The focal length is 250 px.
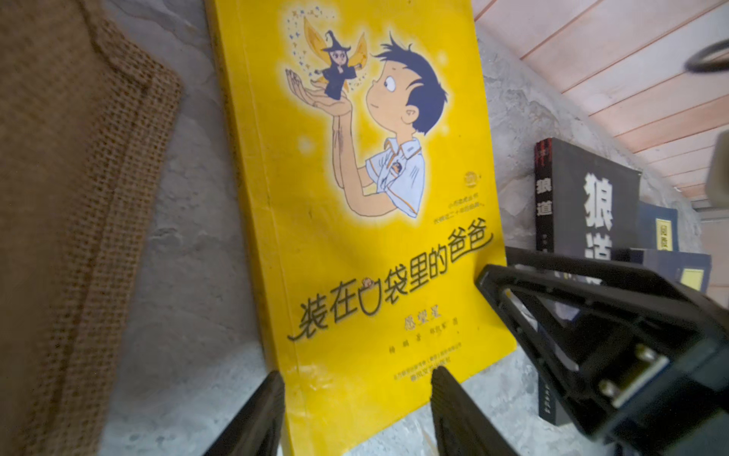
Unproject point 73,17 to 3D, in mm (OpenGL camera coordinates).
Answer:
(-99, 71, -89)

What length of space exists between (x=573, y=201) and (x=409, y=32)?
7.19 inches

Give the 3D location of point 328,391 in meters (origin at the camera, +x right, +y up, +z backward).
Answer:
(-0.013, -0.066, -0.113)

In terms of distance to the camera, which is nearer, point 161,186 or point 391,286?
point 161,186

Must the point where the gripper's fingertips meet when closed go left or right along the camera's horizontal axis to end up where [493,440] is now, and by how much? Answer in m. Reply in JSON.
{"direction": "right", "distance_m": 0.033}

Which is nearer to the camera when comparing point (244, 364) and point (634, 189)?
point (244, 364)

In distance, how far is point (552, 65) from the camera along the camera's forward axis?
0.826ft

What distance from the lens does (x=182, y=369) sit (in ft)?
0.317

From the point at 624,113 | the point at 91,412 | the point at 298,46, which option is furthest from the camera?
the point at 624,113

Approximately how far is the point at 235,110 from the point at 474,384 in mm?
197

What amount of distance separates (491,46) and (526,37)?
0.064m

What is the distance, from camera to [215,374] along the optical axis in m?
0.101

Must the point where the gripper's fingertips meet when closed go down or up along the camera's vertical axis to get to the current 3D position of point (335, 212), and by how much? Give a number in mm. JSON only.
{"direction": "up", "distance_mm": 59}

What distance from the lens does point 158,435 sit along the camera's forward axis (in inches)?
3.62

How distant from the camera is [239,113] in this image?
10.1 cm

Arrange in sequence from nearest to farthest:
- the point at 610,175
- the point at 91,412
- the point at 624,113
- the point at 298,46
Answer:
the point at 91,412, the point at 298,46, the point at 610,175, the point at 624,113

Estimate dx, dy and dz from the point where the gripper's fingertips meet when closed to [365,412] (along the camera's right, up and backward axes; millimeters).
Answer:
(3, -29, -26)

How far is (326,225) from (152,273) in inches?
2.66

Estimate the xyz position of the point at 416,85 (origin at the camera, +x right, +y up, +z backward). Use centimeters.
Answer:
(3.2, 7.6, -13.9)

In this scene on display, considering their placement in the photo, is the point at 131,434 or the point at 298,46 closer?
the point at 131,434

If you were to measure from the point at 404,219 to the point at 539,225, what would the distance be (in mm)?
140

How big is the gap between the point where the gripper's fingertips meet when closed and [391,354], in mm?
38

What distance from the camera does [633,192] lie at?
25.1cm

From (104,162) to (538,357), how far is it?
0.692ft

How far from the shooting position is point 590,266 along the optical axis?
141 mm

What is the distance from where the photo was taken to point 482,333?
0.157 metres

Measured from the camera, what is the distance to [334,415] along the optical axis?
115 millimetres
